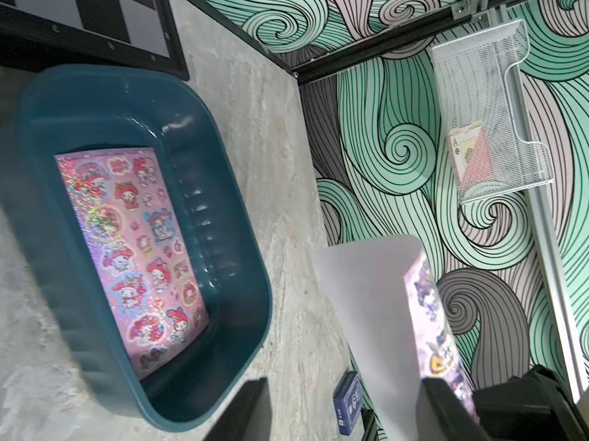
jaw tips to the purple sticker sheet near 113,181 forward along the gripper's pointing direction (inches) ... 8
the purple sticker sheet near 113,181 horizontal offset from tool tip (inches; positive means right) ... -8
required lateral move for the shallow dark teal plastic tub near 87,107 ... left
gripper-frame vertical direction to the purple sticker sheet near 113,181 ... down
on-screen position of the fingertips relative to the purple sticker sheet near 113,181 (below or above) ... below
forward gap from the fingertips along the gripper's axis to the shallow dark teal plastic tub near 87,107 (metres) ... 0.20
